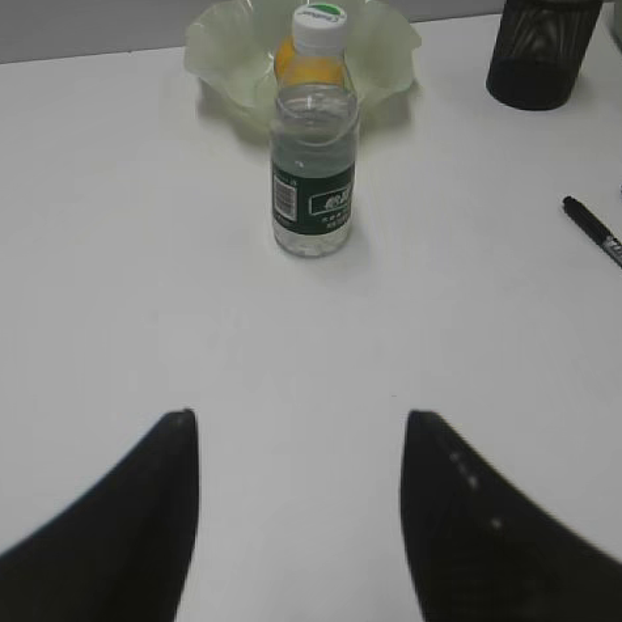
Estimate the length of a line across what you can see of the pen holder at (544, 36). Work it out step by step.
Real size ≈ 7.5 cm
Opposite edges: (498, 34), (583, 57)
Apparent size = √((583 - 498)² + (57 - 34)²) = 88 px
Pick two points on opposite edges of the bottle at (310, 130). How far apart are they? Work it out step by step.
Real size ≈ 5.5 cm
Opposite edges: (271, 130), (358, 130)
Apparent size = 358 - 271 = 87 px
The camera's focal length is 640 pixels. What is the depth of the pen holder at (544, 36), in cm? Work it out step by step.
Depth = focal length · real size / apparent size = 640 · 7.5 / 88 = 54.5 cm
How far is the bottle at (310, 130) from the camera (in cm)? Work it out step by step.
Depth = focal length · real size / apparent size = 640 · 5.5 / 87 = 40.5 cm
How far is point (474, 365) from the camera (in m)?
0.41
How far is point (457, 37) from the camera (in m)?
0.69
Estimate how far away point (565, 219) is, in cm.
49.9
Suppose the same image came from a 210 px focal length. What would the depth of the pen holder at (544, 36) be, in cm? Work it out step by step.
Depth = focal length · real size / apparent size = 210 · 7.5 / 88 = 17.9 cm
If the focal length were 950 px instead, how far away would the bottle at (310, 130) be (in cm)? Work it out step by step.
Depth = focal length · real size / apparent size = 950 · 5.5 / 87 = 60.1 cm
